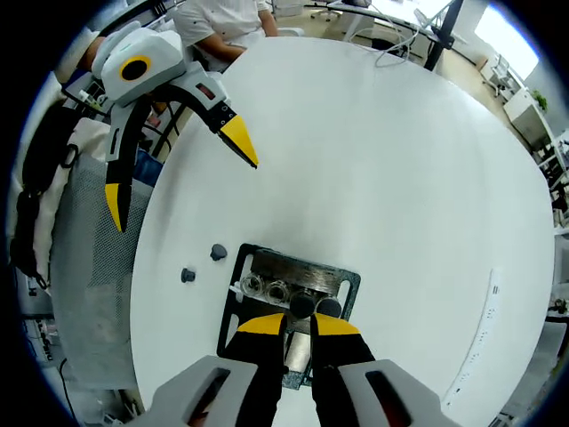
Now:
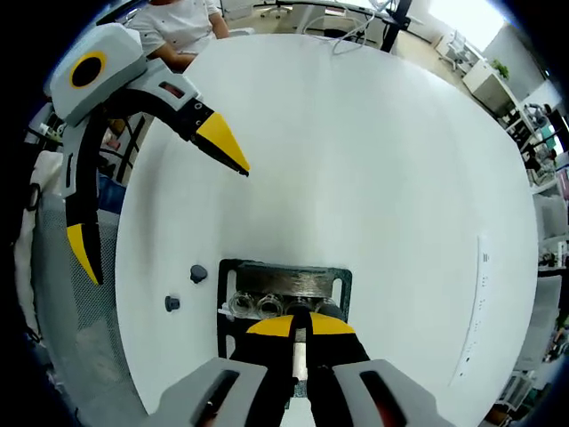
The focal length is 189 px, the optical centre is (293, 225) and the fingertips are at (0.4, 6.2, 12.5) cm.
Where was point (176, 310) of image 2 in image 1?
[190, 282]
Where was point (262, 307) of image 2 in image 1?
[270, 290]
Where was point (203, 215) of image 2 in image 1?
[230, 201]
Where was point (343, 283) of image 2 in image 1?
[351, 285]
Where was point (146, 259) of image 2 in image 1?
[170, 232]
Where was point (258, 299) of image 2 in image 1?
[268, 283]
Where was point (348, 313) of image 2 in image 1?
[350, 314]
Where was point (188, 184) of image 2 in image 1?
[220, 171]
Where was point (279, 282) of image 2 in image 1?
[290, 271]
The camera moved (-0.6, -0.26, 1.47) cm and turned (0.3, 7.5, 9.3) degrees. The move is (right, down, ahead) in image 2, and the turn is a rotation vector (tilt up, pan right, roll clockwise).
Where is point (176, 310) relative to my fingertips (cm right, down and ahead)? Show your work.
In image 1: (190, 282)
Lens distortion: too large to triangulate
Estimated depth ~ 17.4 cm
Right of the camera ~ -13.8 cm
Down from the camera ~ 10.0 cm
From the fingertips = (right, down, depth) - fingertips = (-13.8, 10.0, 17.4) - (0.4, 6.2, 12.5) = (-14.2, 3.8, 4.9) cm
If I closed now, would that point be between the fingertips? no
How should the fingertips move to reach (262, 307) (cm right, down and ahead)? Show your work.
In image 1: (270, 290)
Lens distortion: too large to triangulate
Estimated depth ~ 13.4 cm
Right of the camera ~ -2.4 cm
Down from the camera ~ 6.3 cm
From the fingertips = (right, down, depth) - fingertips = (-2.4, 6.3, 13.4) - (0.4, 6.2, 12.5) = (-2.8, 0.1, 0.9) cm
If I closed now, would that point be between the fingertips? maybe
